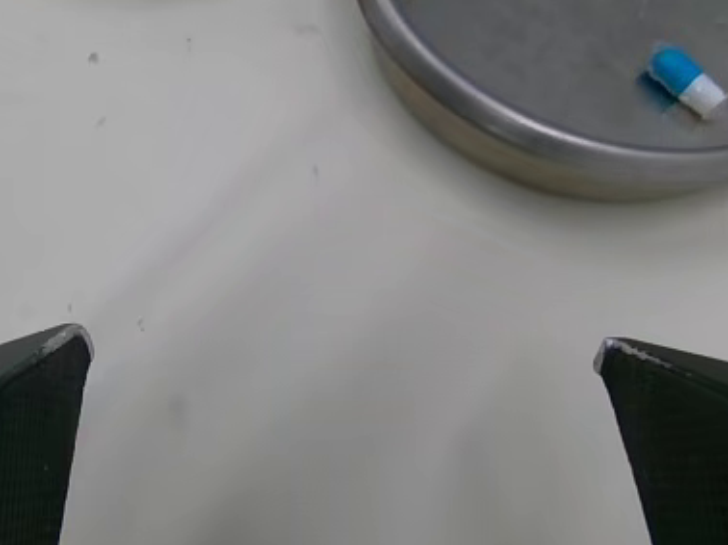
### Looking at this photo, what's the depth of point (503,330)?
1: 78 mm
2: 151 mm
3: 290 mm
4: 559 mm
2

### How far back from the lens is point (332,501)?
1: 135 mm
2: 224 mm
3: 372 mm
1

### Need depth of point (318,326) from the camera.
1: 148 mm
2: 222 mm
1

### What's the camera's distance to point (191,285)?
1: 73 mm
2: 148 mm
2

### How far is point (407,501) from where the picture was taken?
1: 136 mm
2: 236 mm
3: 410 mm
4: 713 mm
1

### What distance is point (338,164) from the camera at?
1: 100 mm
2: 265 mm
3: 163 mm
3

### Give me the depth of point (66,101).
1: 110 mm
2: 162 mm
2

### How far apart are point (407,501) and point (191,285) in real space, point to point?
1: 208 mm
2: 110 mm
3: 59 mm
3

